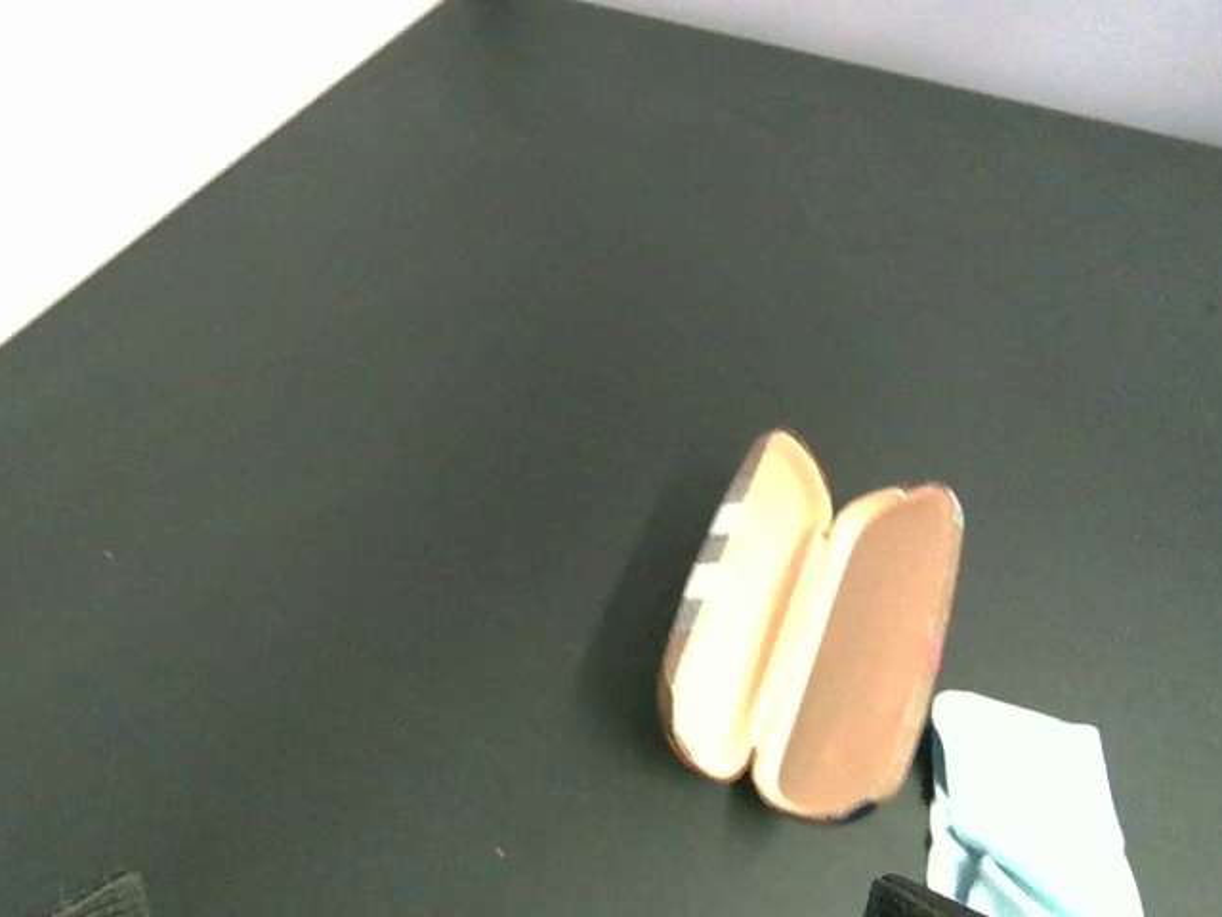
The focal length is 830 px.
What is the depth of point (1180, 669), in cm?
35.2
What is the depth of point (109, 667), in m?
0.364
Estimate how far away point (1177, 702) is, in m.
0.344
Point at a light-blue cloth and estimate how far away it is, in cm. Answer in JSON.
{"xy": [1026, 854], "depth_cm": 29.9}
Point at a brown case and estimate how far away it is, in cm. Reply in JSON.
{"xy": [806, 639], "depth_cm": 35.4}
